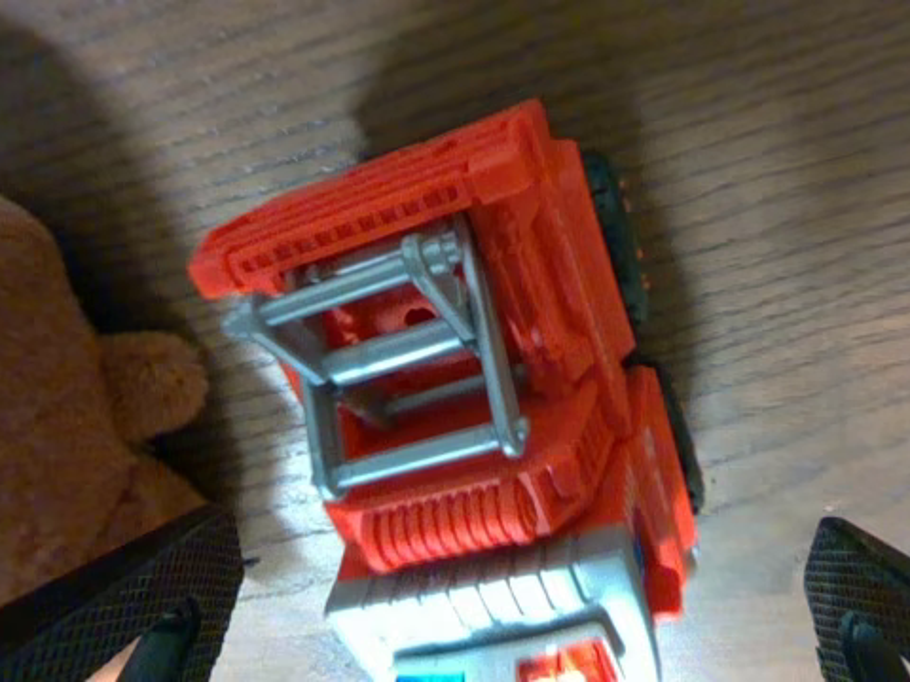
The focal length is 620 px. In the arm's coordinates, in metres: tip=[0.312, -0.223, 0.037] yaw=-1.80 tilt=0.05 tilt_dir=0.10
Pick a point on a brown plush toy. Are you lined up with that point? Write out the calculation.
Brown plush toy: pixel (40, 396)
Spot straight below the gripper: (512, 564)
Gap right in the image: about -0.086 m
Gap up in the image: about 0.016 m
Image right, in the arm's axes = (cos(yaw), sin(yaw)) = (cos(-1.80), sin(-1.80)) = (-0.227, -0.974)
Image up, in the arm's axes = (-sin(yaw), cos(yaw)) = (0.974, -0.227)
Move = gap right * image right + gap up * image up = -0.086 * (-0.227, -0.974) + 0.016 * (0.974, -0.227) = (0.035, 0.080) m
Goal = tip + move = (0.312, -0.223) + (0.035, 0.080) = (0.347, -0.143) m
Distance to move = sqrt(0.035^2 + 0.080^2) = 0.087 m
Lined up (within 0.02 m)? 0.087 >= 0.02, so no
